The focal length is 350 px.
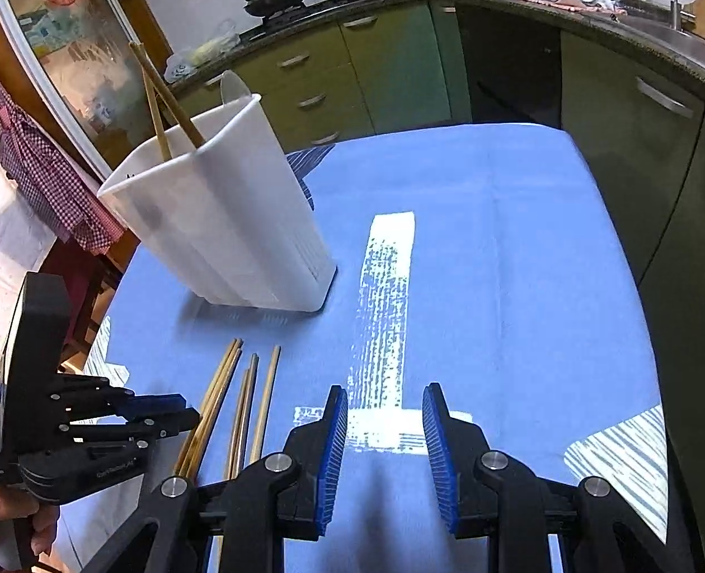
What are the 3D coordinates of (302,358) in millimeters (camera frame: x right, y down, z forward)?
(-38, 52, 250)

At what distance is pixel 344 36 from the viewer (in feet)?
3.935

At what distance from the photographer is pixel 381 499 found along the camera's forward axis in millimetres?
173

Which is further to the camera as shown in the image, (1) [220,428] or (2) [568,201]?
(2) [568,201]

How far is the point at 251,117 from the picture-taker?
16.8 centimetres

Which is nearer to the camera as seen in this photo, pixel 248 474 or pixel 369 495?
pixel 248 474

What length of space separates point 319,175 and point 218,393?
10.52 inches

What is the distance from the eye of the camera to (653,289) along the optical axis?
21.46 inches

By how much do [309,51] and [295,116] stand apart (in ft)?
1.092

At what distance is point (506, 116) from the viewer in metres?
1.003

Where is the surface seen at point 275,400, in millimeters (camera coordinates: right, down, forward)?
(-57, 81, 236)

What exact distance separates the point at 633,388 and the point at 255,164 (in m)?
0.264

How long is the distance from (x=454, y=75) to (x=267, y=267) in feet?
4.872

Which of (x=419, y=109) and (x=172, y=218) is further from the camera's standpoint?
(x=419, y=109)

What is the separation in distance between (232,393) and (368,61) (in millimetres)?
1525

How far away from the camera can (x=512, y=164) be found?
0.307m

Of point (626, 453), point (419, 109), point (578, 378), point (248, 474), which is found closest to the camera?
point (248, 474)

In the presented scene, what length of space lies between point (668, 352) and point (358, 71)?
1545 millimetres

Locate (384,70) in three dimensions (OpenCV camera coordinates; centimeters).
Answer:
(12.3, -99.2, 135.5)

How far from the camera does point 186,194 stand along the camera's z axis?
176mm

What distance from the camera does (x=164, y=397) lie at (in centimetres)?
22.7

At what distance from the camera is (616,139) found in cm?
51.3

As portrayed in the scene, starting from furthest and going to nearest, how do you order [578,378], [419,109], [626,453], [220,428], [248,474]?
[419,109] → [220,428] → [578,378] → [626,453] → [248,474]
